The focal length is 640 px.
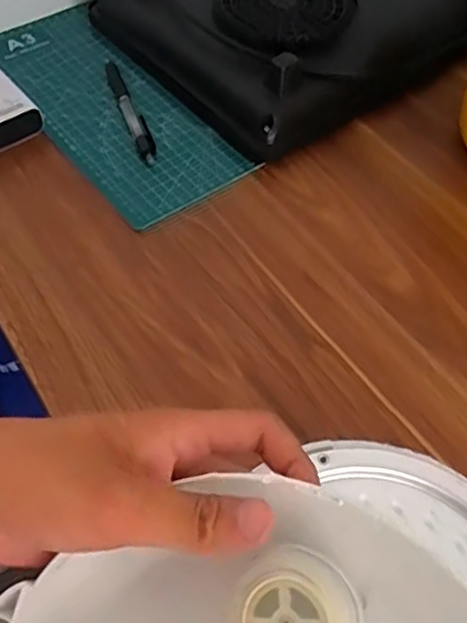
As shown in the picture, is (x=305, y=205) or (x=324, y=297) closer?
(x=324, y=297)

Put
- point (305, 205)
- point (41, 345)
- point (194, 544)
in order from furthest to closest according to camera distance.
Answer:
point (305, 205) → point (41, 345) → point (194, 544)

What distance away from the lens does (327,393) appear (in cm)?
40.7

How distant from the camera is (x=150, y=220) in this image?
47.9cm

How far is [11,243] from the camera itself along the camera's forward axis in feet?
1.51

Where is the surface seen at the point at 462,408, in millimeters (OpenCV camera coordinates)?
(141, 59, 401)

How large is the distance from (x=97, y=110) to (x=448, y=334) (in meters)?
0.34

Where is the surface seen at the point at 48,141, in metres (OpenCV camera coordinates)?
(-0.155, -0.143, 0.520)

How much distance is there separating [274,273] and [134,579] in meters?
0.24

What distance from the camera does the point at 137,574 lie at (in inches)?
10.42

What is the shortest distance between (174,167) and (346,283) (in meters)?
0.17

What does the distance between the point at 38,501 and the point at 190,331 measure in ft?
0.67

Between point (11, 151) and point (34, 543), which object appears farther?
point (11, 151)

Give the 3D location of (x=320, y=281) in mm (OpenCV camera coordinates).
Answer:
(61, -22, 450)

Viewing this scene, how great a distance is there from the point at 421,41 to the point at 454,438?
35.8 cm

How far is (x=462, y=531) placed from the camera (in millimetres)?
346

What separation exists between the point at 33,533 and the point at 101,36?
1.684 ft

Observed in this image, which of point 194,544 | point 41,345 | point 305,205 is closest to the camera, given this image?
point 194,544

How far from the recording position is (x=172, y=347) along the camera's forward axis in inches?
16.26

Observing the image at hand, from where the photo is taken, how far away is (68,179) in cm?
49.8

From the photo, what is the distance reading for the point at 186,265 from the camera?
0.45 m

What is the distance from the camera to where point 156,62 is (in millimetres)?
584

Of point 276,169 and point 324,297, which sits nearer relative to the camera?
point 324,297
